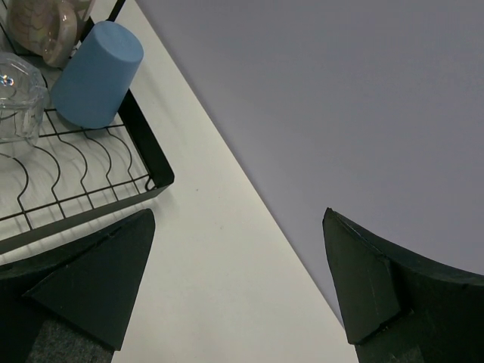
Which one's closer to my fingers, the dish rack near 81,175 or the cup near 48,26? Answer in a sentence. Of the dish rack and the cup near 48,26, the one the claw is nearest to is the dish rack.
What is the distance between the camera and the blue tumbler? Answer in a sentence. Judging by eye, the blue tumbler is 37.6 centimeters from the camera.
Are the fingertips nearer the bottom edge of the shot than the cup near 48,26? Yes.
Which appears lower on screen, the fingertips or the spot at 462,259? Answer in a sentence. The spot at 462,259 is lower in the picture.
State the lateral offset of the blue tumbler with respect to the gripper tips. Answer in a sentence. The TCP must translate sideways to align with the blue tumbler, by 20.1 centimeters to the left.
